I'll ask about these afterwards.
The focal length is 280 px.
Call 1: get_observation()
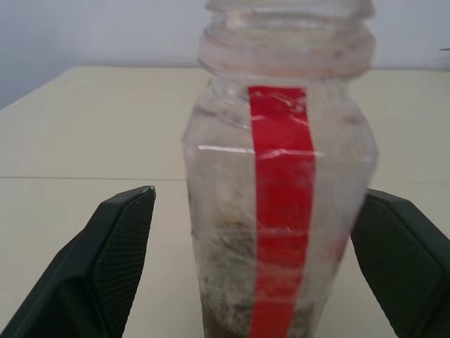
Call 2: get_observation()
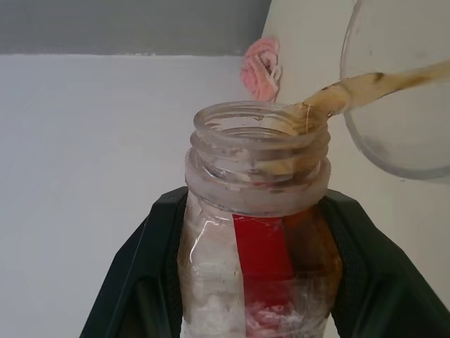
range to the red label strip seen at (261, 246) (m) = 0.065
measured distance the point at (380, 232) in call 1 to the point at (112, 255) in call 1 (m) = 0.070
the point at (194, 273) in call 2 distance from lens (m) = 0.065
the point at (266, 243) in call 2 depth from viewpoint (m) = 0.066
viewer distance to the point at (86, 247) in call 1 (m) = 0.061
